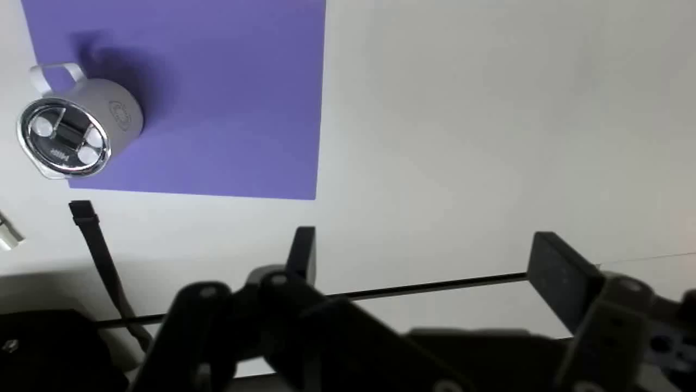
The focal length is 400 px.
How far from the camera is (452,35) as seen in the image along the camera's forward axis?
1.592ft

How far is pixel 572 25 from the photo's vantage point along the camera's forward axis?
1.611 feet

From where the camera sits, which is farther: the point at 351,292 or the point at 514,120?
the point at 351,292

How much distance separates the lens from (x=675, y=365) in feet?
0.38

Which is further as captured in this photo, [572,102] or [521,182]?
[521,182]

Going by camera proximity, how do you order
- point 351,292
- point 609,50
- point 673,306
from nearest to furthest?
point 673,306, point 609,50, point 351,292

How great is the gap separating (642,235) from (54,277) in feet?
3.08

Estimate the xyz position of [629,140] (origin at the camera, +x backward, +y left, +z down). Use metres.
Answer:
(-0.575, -0.403, -0.082)

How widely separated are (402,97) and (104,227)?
457mm

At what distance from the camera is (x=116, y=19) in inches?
17.63

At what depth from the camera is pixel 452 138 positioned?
1.805 ft

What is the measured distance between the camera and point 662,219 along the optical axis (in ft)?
2.13

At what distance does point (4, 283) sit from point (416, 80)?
675mm

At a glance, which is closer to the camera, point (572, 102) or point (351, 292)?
point (572, 102)

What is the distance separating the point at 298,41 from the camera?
0.47 metres

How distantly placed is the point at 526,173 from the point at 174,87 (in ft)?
1.62

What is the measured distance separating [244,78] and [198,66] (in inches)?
2.15

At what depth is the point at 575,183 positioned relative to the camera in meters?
0.60

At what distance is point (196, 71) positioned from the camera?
481mm

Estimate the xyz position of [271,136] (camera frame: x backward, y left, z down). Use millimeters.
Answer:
(-528, 105, -81)

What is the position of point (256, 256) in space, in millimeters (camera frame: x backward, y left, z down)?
(-618, 145, 91)

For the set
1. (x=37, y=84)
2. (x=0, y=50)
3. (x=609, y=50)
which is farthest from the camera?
(x=609, y=50)
